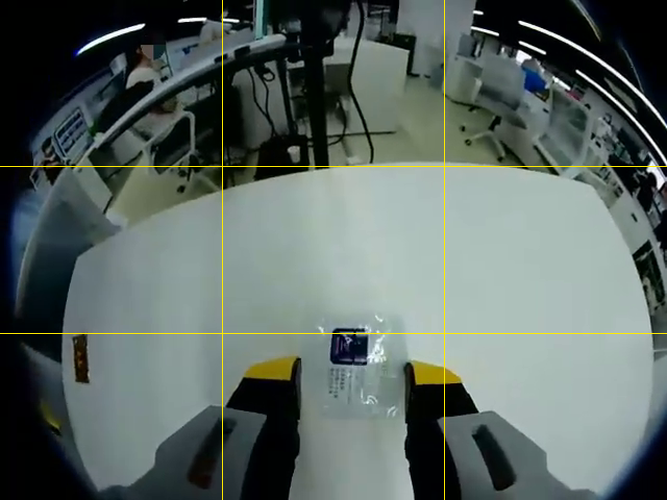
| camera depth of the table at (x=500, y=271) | 15.0 cm. |
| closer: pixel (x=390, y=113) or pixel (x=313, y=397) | Pixel (x=313, y=397). |
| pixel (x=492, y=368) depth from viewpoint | 11.4 cm. |
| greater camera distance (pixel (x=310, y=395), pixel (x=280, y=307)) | Pixel (x=280, y=307). |
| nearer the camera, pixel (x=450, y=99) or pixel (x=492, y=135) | Pixel (x=492, y=135). |
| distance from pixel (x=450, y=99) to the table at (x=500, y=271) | 317.7 cm. |
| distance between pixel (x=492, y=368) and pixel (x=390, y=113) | 176.2 cm. |
